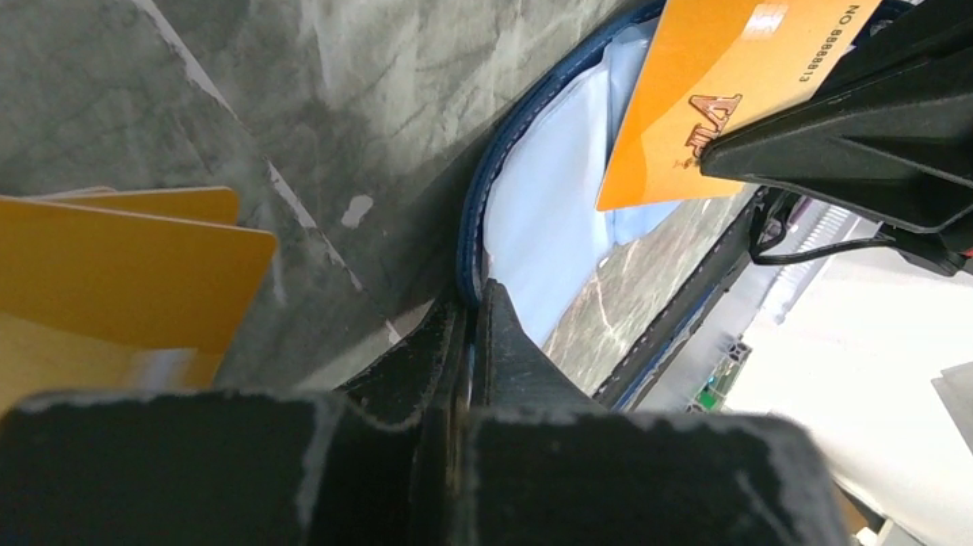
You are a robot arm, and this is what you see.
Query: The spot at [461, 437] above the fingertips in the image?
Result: no
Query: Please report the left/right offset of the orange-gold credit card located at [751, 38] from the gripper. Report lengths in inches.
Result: 2.7 right
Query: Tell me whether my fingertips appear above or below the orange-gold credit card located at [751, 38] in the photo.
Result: below
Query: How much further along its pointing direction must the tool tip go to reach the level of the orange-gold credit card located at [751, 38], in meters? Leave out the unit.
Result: 0.048
